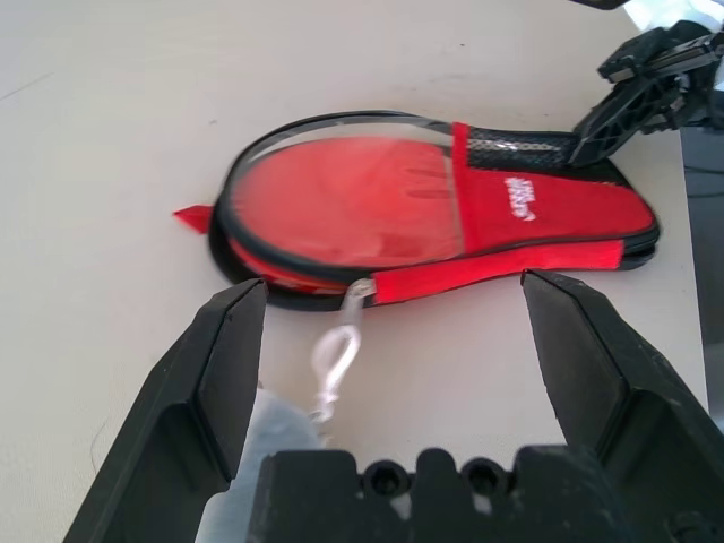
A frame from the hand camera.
### Is the spot at pixel [229, 330] more distant from the camera than 5cm?
yes

### Compared with the spot at pixel [706, 55], is the spot at pixel [539, 278] farther from the camera?
no

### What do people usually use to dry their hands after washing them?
A towel

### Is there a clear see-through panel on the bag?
Yes, the rounded part of the bag has a clear panel.

### How far back from the lens is the case at [542, 215], in centimetres?
Around 27.5cm.

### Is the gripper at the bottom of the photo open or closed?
The gripper is open, with its two fingers spread wide apart.

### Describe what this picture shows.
A red and black bag with a clear panel and a light-coloured strap lies on a pale surface, with black gripper fingers in front and another black mechanical part touching its far end.

### Looking at this photo, what's the depth of the spot at pixel [186, 465], in centimetres?
Roughly 8.2cm.

